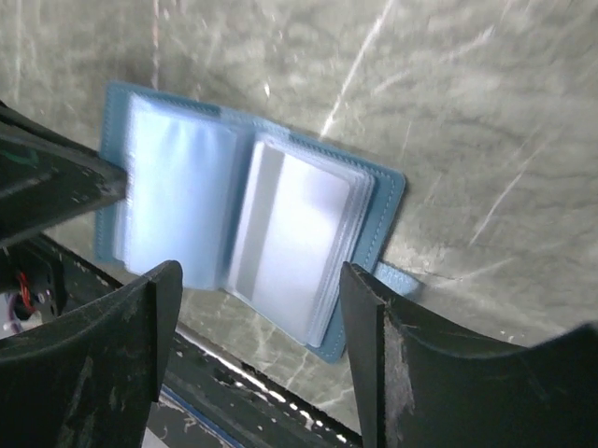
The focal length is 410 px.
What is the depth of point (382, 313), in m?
0.094
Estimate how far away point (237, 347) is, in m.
0.254
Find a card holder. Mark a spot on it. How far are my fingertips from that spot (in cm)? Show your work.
Where the fingertips would meet: at (259, 273), depth ≈ 14.9 cm
Card holder: at (252, 204), depth ≈ 20.5 cm
Forward = object depth − fingertip depth = 20.5 − 14.9 = 5.6 cm
Right of the fingertips ≈ -0.6 cm
Down from the fingertips ≈ -2.7 cm
Straight-line distance = √(forward² + right² + down²) = √(5.6² + (-0.6)² + (-2.7)²) = 6.2 cm
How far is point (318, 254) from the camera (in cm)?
18.7
